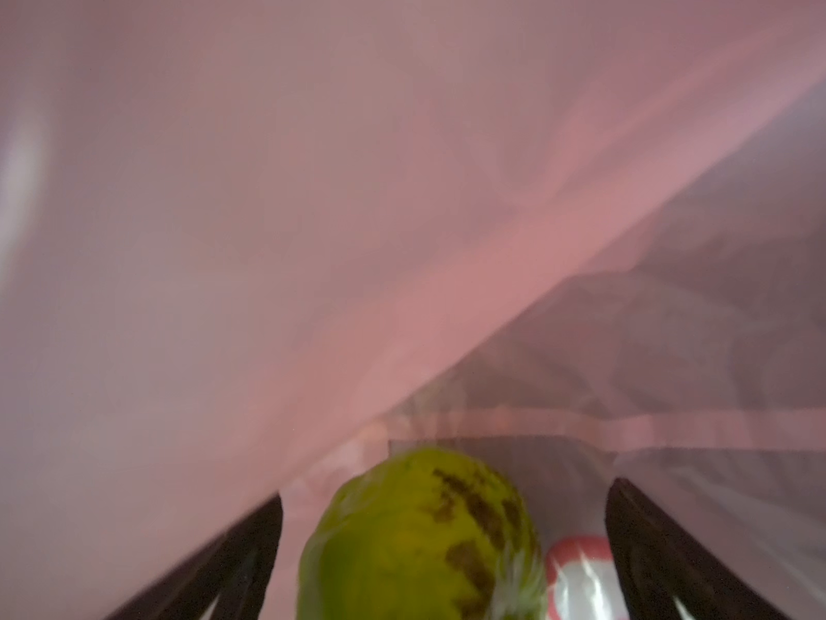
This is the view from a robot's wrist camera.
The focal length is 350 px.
* **range to the bright green fruit from gripper tips:** 1.4 centimeters
